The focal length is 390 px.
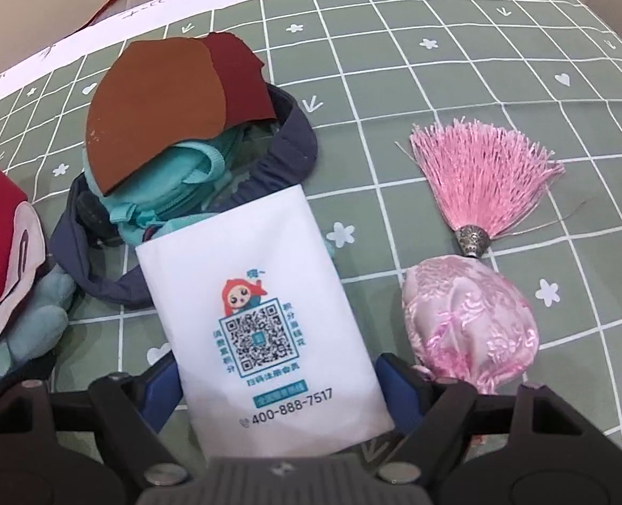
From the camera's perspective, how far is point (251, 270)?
0.422ft

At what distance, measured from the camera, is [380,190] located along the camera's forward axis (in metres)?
0.205

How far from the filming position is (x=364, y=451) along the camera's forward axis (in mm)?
133

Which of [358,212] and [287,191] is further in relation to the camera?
[358,212]

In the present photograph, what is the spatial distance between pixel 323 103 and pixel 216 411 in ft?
0.633

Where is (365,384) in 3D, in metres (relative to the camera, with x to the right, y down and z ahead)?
(0.018, 0.042, 0.122)

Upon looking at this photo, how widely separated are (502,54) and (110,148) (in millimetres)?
272

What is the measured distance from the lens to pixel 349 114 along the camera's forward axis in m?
0.233

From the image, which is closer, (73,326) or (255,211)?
(255,211)

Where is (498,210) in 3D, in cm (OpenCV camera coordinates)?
(9.6, -2.2, 18.7)

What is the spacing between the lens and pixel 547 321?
162 millimetres

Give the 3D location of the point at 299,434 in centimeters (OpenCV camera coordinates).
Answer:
(-0.3, 5.8, 11.8)

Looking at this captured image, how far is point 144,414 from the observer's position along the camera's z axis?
0.301 ft

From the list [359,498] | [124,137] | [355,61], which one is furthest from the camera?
[355,61]

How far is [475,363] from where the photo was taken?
130 millimetres

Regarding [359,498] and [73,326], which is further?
[73,326]

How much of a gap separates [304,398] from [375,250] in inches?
3.55

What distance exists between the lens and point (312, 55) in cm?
26.6

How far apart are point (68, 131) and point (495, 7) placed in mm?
384

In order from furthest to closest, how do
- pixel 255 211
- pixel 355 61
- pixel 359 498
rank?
pixel 355 61, pixel 255 211, pixel 359 498

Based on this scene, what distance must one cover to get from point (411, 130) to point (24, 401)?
22.3 centimetres

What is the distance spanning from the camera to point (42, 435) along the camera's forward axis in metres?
0.058

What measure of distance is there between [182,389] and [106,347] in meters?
0.091
